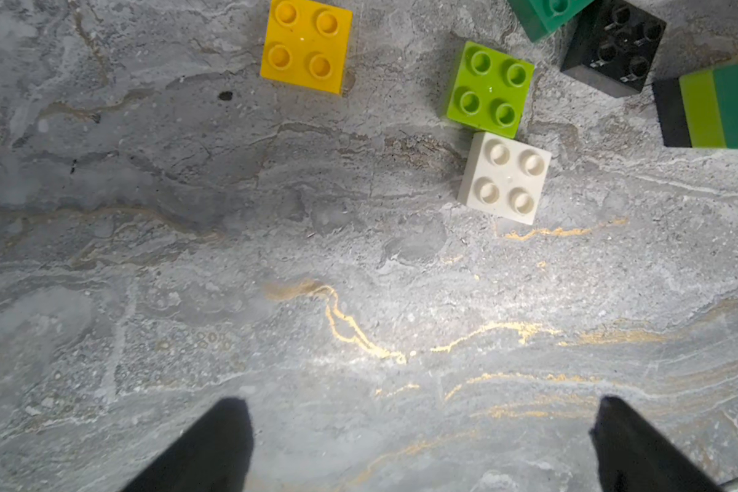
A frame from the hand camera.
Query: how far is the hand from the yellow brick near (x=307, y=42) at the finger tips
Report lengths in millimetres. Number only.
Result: 136
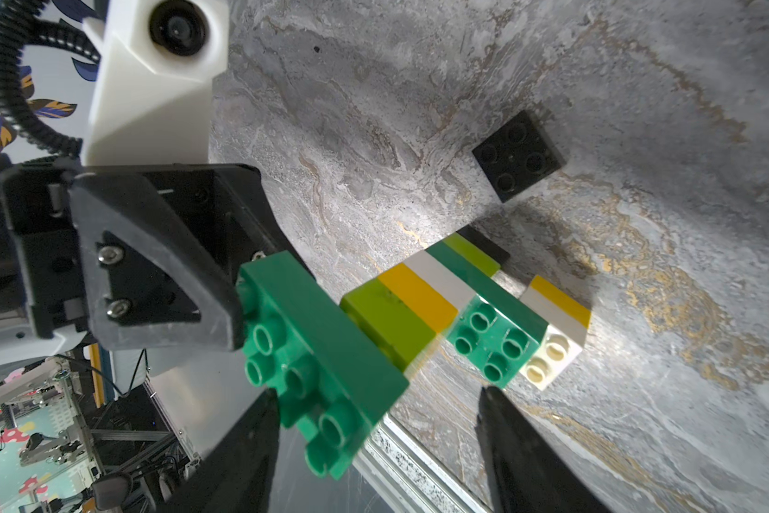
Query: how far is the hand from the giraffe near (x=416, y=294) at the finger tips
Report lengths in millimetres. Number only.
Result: 41
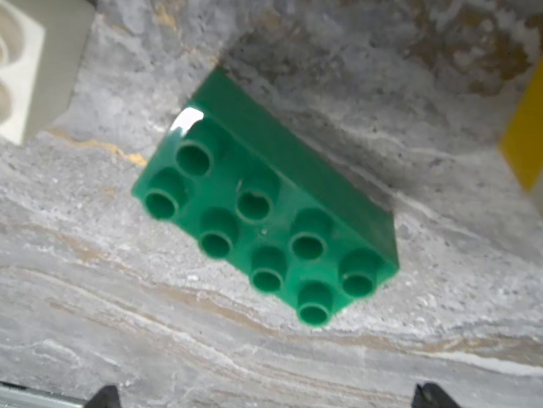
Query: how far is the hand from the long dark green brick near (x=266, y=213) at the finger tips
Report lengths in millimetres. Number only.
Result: 47
